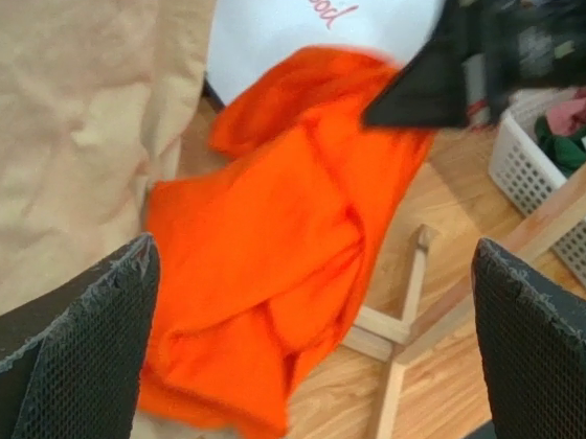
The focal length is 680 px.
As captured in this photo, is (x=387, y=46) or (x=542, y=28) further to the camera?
(x=387, y=46)

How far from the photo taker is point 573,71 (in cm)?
40.8

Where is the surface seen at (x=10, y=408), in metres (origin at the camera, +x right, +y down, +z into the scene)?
(-0.033, 0.022, 0.081)

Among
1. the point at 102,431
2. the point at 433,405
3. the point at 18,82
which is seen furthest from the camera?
the point at 433,405

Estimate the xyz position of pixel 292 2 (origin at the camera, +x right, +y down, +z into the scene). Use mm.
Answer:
(0, -217, 665)

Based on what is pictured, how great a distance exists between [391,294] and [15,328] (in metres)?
0.552

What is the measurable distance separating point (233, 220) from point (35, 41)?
0.757 feet

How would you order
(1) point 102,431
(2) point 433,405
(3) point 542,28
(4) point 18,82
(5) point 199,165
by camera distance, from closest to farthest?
(1) point 102,431 → (4) point 18,82 → (3) point 542,28 → (2) point 433,405 → (5) point 199,165

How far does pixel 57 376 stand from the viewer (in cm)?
9.5

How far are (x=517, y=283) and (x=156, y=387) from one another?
1.254 ft

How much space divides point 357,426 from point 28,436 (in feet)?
1.643

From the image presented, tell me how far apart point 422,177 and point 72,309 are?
2.105 ft

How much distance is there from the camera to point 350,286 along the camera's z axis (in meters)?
0.512

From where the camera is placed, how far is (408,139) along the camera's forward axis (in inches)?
20.41

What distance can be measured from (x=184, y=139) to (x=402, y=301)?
0.258 meters

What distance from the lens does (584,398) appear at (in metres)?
0.088

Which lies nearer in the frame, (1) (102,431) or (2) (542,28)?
(1) (102,431)

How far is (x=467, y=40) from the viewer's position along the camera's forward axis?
0.427 meters

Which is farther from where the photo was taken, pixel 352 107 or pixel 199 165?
pixel 199 165

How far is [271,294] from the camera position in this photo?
48.9 centimetres

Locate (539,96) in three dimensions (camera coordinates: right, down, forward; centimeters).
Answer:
(26.8, -13.4, 72.0)

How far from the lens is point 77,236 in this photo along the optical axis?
42.5 centimetres

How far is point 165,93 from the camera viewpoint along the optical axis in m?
0.498
